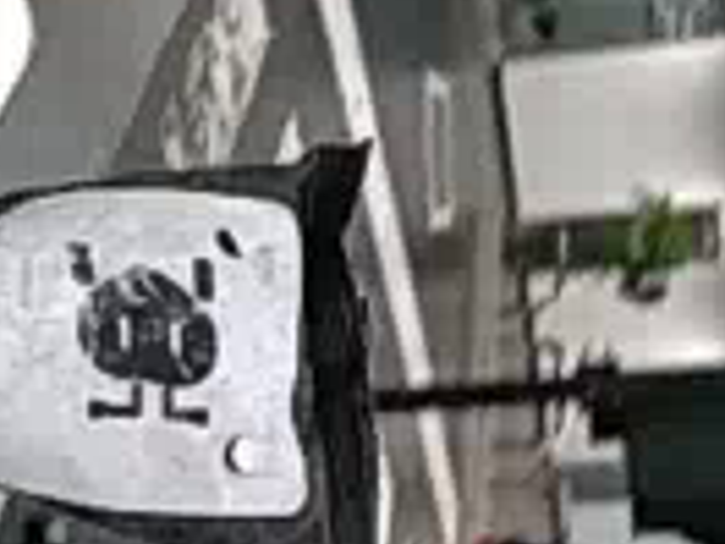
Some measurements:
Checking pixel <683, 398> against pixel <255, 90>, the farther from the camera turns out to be pixel <255, 90>.
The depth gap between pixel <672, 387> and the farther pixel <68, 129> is 0.74 m.
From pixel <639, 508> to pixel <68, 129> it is 1.52 m.
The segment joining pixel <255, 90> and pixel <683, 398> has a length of 2.45 m.
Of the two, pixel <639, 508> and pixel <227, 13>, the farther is pixel <227, 13>.
